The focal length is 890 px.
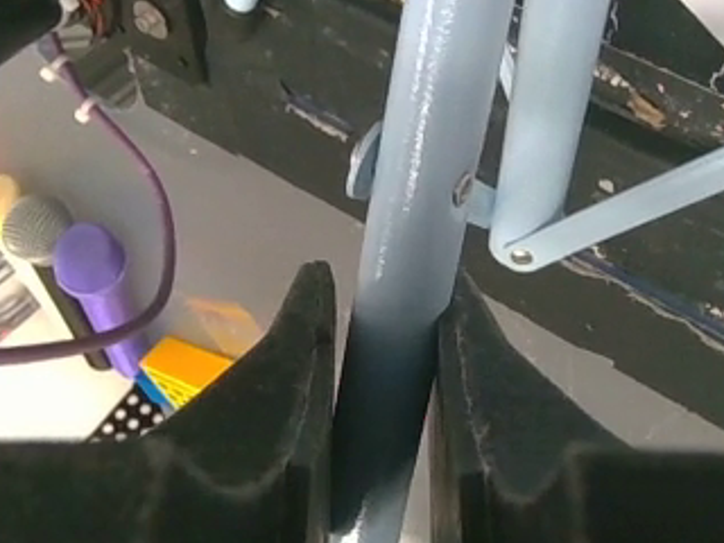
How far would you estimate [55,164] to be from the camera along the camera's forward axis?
61.7 cm

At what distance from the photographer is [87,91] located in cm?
49.5

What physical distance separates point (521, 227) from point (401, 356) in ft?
0.43

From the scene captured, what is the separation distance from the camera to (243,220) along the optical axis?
491 millimetres

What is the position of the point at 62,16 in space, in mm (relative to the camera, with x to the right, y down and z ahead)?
(-141, -119, 412)

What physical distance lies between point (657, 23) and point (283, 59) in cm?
17.3

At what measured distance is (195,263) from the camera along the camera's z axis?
1.912ft

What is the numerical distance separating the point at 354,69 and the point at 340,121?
0.03 metres

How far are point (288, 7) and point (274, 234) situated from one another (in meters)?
0.16

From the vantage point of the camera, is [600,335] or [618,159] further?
[600,335]

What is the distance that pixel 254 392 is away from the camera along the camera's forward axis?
0.09m

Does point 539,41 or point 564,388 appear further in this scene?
point 539,41

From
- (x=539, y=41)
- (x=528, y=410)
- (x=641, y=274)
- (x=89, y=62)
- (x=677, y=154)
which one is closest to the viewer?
(x=528, y=410)

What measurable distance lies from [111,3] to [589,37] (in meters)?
0.27

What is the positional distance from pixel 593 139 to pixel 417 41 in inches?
7.70

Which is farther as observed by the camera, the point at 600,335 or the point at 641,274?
the point at 600,335

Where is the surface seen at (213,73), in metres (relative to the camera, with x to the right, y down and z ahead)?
(-0.068, -0.090, 0.401)

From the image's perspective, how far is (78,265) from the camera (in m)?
0.62

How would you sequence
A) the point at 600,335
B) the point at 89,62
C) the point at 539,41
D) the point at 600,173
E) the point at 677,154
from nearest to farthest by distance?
1. the point at 539,41
2. the point at 677,154
3. the point at 600,173
4. the point at 600,335
5. the point at 89,62

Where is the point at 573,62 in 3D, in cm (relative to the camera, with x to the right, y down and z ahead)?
(5.0, -4.9, 20.2)

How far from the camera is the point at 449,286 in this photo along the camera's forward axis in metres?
0.12

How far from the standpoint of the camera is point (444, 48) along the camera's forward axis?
102 millimetres

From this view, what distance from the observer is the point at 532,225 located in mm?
240
